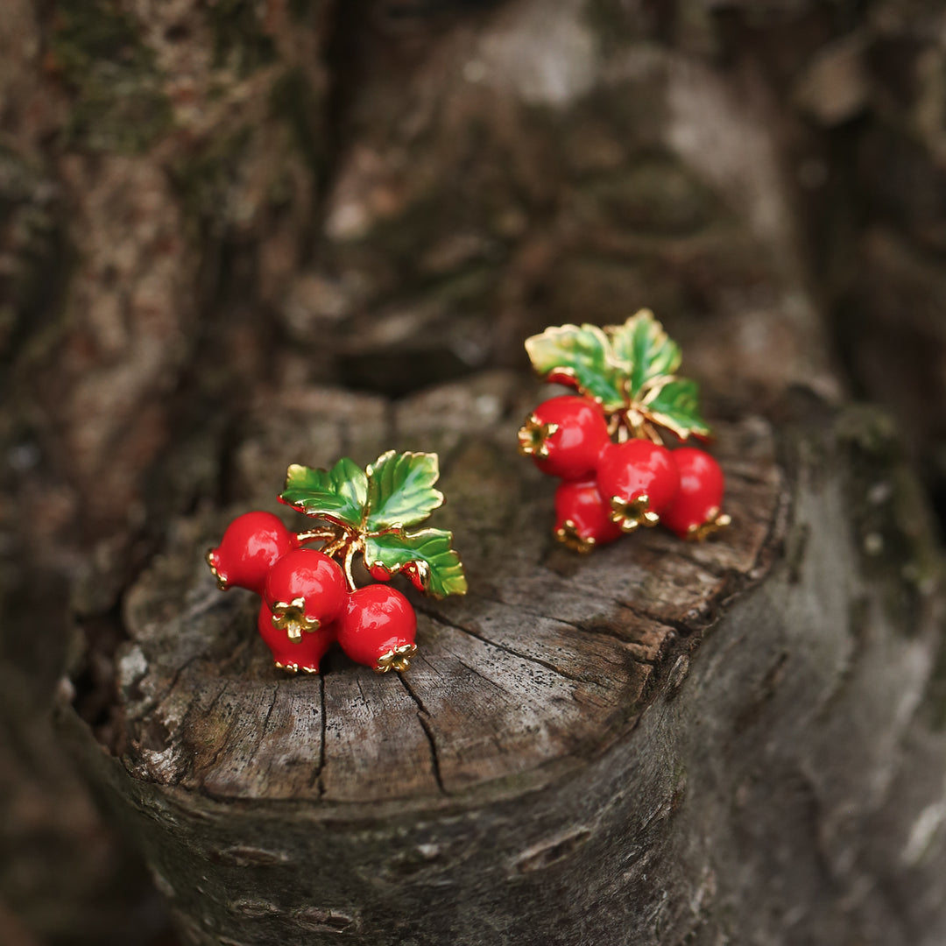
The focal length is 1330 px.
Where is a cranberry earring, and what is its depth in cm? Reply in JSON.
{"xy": [328, 569], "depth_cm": 10.5}
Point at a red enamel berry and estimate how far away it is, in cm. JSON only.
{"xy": [638, 483], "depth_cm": 11.2}
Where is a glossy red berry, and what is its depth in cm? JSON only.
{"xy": [696, 496], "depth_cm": 11.5}
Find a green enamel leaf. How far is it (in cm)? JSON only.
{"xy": [419, 558], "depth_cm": 10.9}
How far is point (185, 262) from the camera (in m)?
0.142
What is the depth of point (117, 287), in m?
0.142
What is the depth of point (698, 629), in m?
0.107
